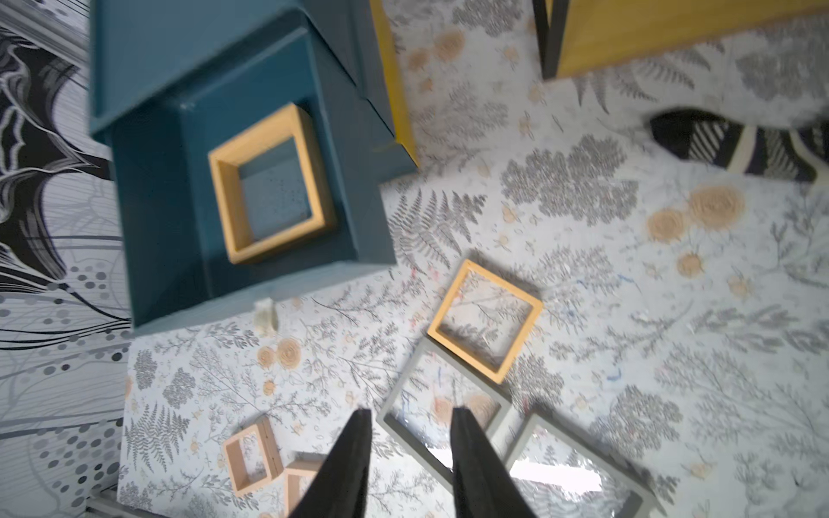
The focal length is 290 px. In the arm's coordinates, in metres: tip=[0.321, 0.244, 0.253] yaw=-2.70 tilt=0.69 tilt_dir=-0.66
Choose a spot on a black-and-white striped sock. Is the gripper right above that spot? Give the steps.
Black-and-white striped sock: at (747, 148)
Spot straight below the gripper: (488, 340)
Error right in the image: about 0.214 m
Error up in the image: about 0.158 m
Image right, in the arm's axes = (cos(yaw), sin(yaw)) = (cos(-2.70), sin(-2.70)) = (-0.904, -0.427)
Image up, in the arm's axes = (-sin(yaw), cos(yaw)) = (0.427, -0.904)
Move = error right * image right + error up * image up = 0.214 * (-0.904, -0.427) + 0.158 * (0.427, -0.904) = (-0.126, -0.234) m
Target = tip + move = (0.321, 0.244) + (-0.126, -0.234) = (0.195, 0.010) m
Distance to move = sqrt((-0.126)^2 + (-0.234)^2) = 0.266 m
Lined up (within 0.02 m)? 0.266 >= 0.02, so no
